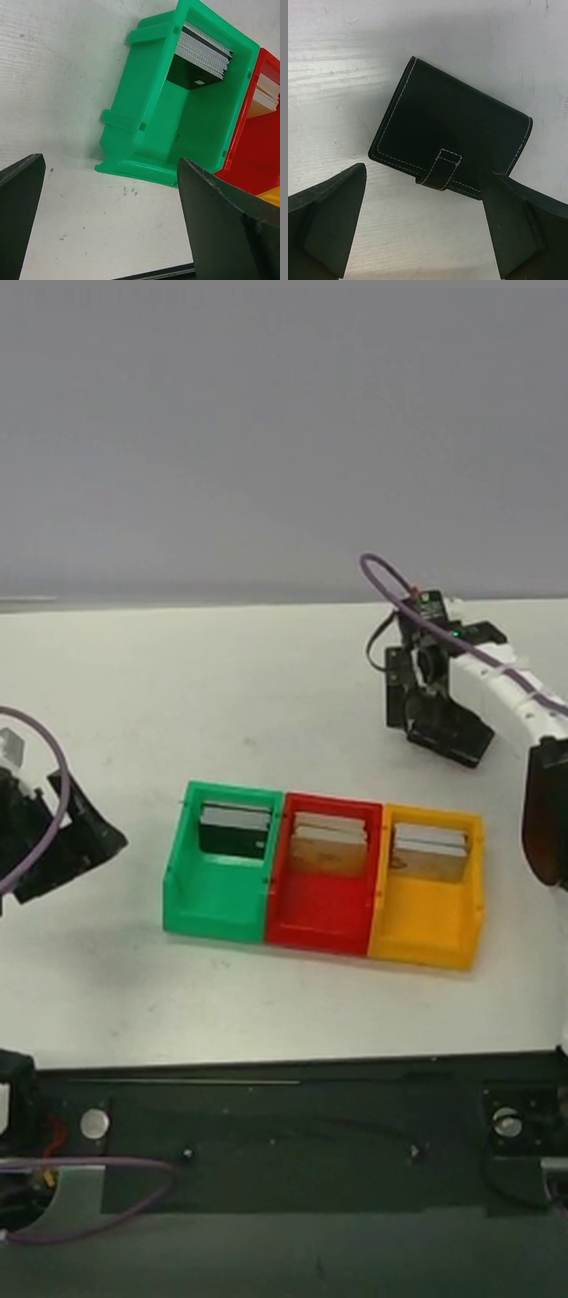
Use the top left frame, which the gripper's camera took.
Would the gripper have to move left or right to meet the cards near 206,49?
right
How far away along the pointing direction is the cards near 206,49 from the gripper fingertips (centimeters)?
17.2cm in the pointing direction.
